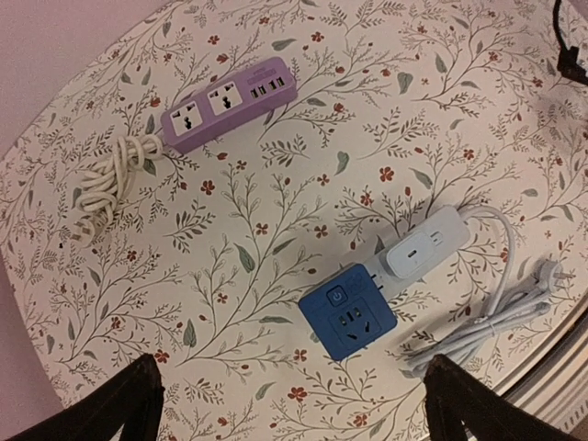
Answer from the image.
Input: Suppose each object is pasted where the other one was. Is the blue adapter located at column 347, row 316 now to the left or right of the purple strip located at column 227, row 104?
Output: Left.
Input: In which direction, leftward or rightward from the camera, would a sideways sweep of the purple strip located at column 227, row 104 bring it into contact with the blue adapter located at column 347, row 316?
Output: Rightward.
